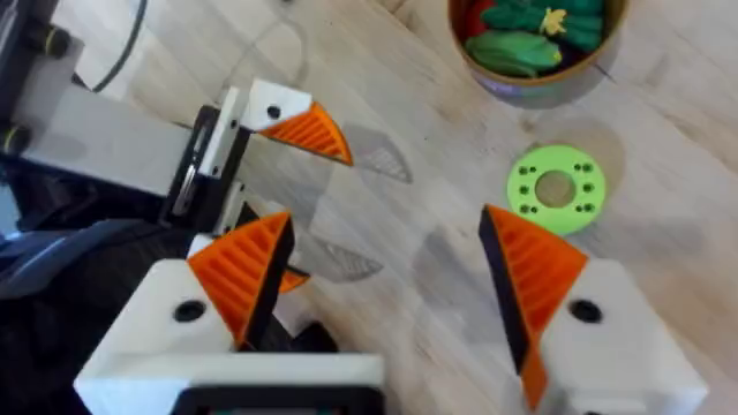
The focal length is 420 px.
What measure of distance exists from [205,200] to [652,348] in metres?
0.315

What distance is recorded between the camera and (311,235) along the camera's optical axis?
0.509 meters

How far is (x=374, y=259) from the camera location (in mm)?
484

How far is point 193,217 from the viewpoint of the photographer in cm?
33.4

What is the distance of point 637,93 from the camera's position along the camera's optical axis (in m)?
0.404

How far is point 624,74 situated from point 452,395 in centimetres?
37.1

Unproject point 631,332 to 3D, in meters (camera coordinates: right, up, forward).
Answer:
(0.061, -0.031, 0.100)

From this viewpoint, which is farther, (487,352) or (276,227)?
(487,352)

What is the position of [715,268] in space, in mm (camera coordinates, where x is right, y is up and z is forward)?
(311, -61, 383)

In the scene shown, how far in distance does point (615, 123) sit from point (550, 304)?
1.209 feet

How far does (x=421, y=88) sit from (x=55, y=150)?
33.7 cm

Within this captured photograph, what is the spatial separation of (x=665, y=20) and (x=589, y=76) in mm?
80

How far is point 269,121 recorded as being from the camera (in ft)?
1.073

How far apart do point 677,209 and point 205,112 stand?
0.424 metres

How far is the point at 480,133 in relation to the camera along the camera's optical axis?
44.9 cm

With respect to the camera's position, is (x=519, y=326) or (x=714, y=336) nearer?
(x=519, y=326)

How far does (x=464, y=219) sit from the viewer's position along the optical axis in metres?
0.453

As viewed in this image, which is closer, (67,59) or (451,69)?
(67,59)

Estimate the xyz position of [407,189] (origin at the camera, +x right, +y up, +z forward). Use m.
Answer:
(0.037, 0.014, 0.472)

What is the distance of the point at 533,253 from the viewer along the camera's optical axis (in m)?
0.130

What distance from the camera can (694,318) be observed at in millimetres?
387

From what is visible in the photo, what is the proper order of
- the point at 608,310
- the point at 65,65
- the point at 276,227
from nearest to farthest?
1. the point at 608,310
2. the point at 276,227
3. the point at 65,65

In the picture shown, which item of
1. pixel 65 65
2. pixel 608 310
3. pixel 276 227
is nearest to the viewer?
pixel 608 310
